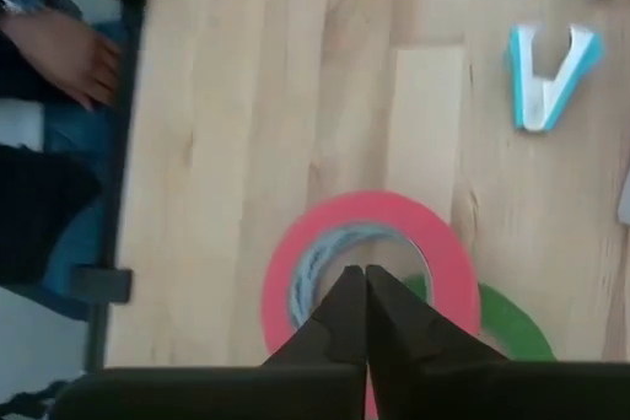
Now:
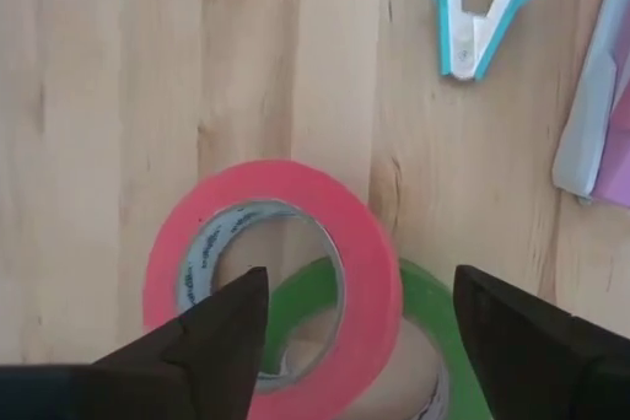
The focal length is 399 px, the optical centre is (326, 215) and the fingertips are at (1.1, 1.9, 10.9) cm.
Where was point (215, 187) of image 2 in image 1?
[325, 211]
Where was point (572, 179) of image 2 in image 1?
out of view
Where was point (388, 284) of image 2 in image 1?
[470, 295]
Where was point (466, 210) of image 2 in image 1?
[537, 240]
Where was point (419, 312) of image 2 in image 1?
[494, 324]
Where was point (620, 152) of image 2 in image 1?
out of view
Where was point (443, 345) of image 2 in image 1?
[517, 356]
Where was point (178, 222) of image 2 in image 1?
[292, 240]
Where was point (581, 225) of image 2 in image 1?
out of view
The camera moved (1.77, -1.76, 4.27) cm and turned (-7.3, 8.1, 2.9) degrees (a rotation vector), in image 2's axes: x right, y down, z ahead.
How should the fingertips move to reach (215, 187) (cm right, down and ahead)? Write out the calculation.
Same point in image 1: (325, 211)
Lens distortion: small
With the camera's turn undone = (325, 211) rotated by (7.3, -8.1, -2.9) degrees = (266, 161)
Parallax in x = 266 - 215 = 51 px
Pixels from centre = 266 - 326 = -60 px
Depth = (focal length × move right - pixels from centre × move ahead) / parallax = (399 × 1.77 - (-60) × 4.27) / 51 = (706.23 - (-256.2)) / 51 = 962.43 / 51 = 18.9 cm
Right of the camera = (x - centre x) × depth / focal length = (215 - 326) × 18.9 / 399 = -5.3 cm
Down from the camera = (y - centre y) × depth / focal length = (187 - 215) × 18.9 / 399 = -1.3 cm
Offset = (right, down, depth) - fingertips = (-5.3, -1.3, 18.9) - (1.1, 1.9, 10.9) = (-6.4, -3.2, 8.0) cm
Would the fingertips close on that exact spot? no
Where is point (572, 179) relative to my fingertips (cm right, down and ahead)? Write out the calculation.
Same point in image 1: out of view, so can't triangulate
Depth by eye ≈ 16.4 cm
Right of the camera = (x - centre x) × depth / focal length = (572 - 326) × 16.4 / 399 = 10.1 cm
Down from the camera = (y - centre y) × depth / focal length = (179 - 215) × 16.4 / 399 = -1.5 cm
Offset = (right, down, depth) - fingertips = (10.1, -1.5, 16.4) - (1.1, 1.9, 10.9) = (9.0, -3.4, 5.5) cm
Would the fingertips close on that exact spot? no
